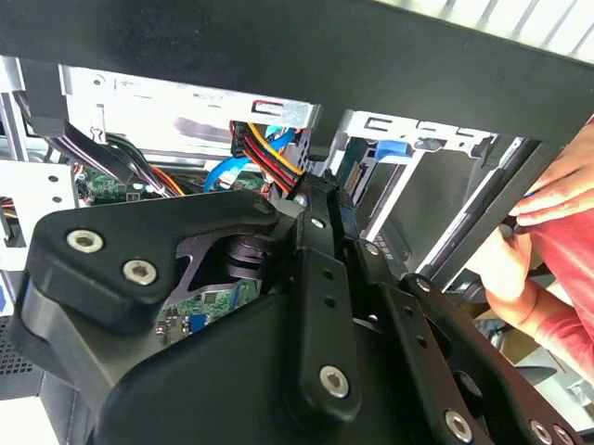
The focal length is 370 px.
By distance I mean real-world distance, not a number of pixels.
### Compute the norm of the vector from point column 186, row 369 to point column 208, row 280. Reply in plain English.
Roughly 5.0 cm.

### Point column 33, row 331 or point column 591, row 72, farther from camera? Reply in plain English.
Point column 591, row 72 is further.

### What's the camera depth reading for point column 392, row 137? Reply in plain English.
Close to 15.8 cm.

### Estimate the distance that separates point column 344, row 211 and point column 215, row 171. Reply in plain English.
That's roughly 8.6 cm.

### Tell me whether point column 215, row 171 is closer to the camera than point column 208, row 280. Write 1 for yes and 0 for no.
0

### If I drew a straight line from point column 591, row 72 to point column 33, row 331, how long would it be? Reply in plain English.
Somewhere around 21.4 cm.

